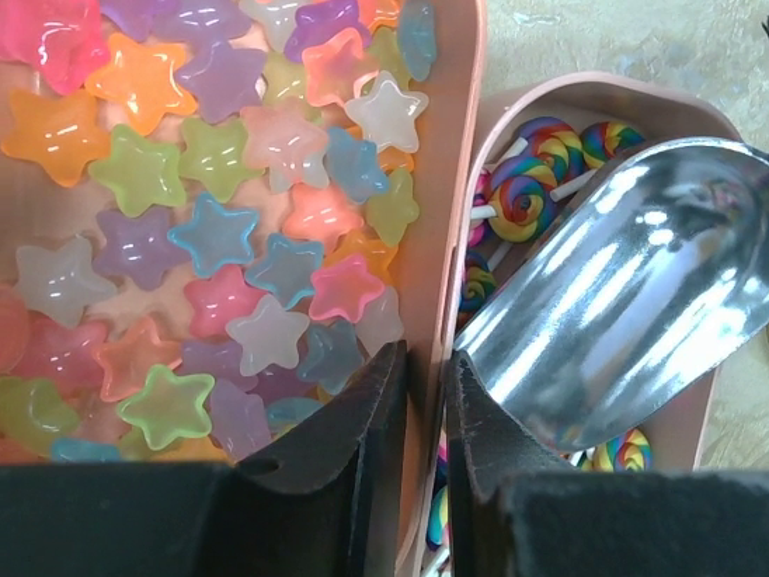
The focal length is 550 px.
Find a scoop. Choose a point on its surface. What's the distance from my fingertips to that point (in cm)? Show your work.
Where the fingertips would meet: at (426, 359), depth ≈ 14.8 cm
Scoop: at (682, 253), depth ≈ 14.4 cm
Ahead = object depth − fingertip depth = 14.4 − 14.8 = -0.4 cm
Right of the fingertips ≈ 6.8 cm
Down from the fingertips ≈ -2.8 cm
Straight-line distance = √(ahead² + right² + down²) = √((-0.4)² + 6.8² + (-2.8)²) = 7.4 cm
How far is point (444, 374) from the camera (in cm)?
13.5
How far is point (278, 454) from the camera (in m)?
0.077
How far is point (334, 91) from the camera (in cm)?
13.8
